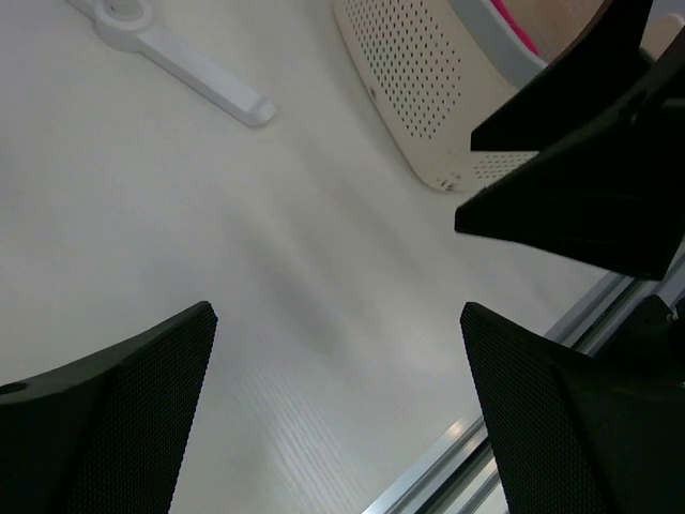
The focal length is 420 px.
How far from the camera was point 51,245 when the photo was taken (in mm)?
339

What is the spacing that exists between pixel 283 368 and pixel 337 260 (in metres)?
0.118

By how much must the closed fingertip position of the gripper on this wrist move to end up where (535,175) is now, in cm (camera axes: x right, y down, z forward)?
(7.6, -5.2, 1.1)

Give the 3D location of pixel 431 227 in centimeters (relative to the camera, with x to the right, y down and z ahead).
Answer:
(9.8, -3.7, 46.5)

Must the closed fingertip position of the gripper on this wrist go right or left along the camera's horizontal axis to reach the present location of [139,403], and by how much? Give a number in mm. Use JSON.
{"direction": "left", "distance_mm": 46}

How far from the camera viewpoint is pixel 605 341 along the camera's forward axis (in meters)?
0.472

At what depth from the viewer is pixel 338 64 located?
524 mm

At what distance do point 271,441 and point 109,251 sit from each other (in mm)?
208

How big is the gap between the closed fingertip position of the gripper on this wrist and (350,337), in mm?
242

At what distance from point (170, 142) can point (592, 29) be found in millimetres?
358

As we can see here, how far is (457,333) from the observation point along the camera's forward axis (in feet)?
1.383

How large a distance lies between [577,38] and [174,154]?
344 millimetres

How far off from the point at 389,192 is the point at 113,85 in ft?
0.996

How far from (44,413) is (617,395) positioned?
0.094m

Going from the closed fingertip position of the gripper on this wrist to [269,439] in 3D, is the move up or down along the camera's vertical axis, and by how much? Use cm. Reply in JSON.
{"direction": "down", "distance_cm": 12.3}

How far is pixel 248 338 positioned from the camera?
1.172 feet

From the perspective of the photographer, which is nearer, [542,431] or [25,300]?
[542,431]

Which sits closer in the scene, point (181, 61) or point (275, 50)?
point (181, 61)

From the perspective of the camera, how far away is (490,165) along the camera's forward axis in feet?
1.449

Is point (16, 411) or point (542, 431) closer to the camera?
point (16, 411)

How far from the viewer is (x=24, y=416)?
0.062 meters

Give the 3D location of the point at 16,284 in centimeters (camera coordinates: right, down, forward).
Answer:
(-25.4, 1.8, 32.0)

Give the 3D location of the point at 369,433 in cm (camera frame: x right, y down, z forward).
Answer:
(2.2, 14.7, 35.6)

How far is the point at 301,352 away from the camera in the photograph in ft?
1.199

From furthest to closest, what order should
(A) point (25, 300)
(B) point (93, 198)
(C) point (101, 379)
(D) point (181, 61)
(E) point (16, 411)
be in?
1. (D) point (181, 61)
2. (B) point (93, 198)
3. (A) point (25, 300)
4. (C) point (101, 379)
5. (E) point (16, 411)

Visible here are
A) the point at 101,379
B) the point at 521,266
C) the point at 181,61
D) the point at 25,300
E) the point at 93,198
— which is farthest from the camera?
the point at 521,266

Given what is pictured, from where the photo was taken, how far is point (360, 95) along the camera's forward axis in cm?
51.3
